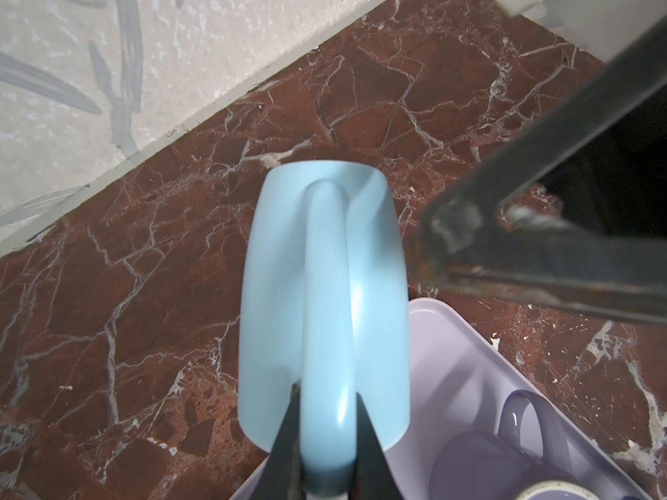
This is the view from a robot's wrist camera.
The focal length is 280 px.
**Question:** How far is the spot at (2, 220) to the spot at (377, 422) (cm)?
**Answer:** 43.3

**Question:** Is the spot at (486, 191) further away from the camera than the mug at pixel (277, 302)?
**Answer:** no

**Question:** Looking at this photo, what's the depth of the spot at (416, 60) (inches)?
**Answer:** 15.4

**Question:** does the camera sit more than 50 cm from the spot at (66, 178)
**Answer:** no

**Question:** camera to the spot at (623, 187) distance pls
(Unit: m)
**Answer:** 0.086

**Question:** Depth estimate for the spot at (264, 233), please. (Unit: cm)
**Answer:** 11.2

